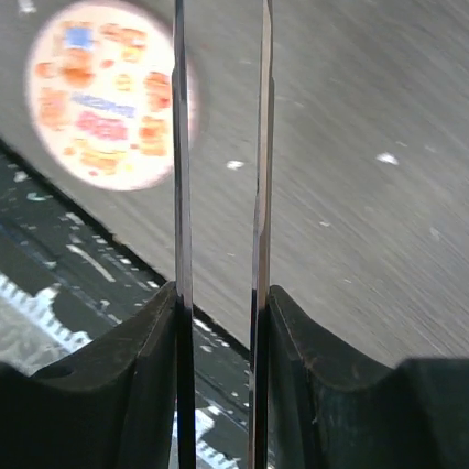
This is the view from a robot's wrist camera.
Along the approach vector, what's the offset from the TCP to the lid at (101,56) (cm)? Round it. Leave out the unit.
21

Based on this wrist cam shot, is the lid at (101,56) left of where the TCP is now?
Yes.

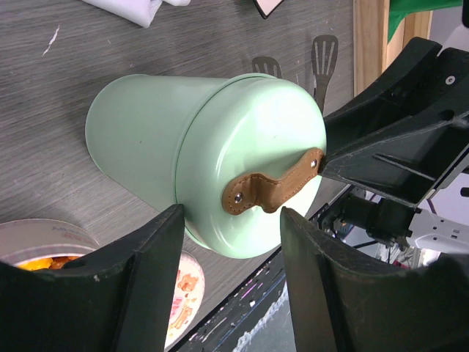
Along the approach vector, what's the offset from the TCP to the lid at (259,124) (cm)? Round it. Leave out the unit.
3

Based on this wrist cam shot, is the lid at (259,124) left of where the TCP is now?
No.

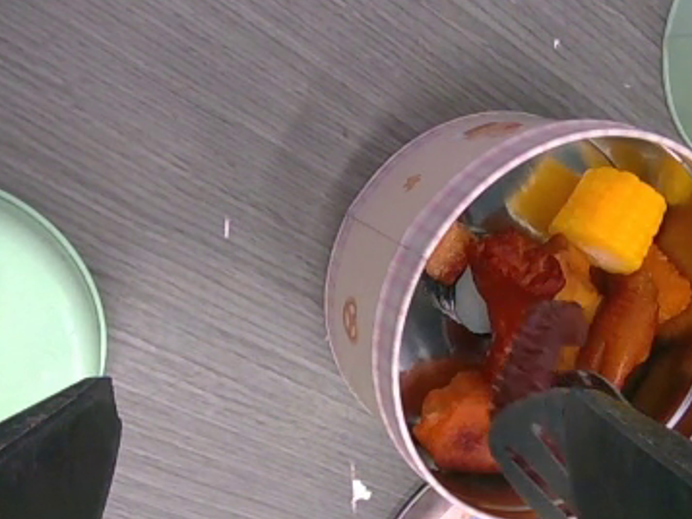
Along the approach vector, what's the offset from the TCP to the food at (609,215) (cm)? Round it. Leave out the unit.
11

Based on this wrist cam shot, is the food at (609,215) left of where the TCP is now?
No.

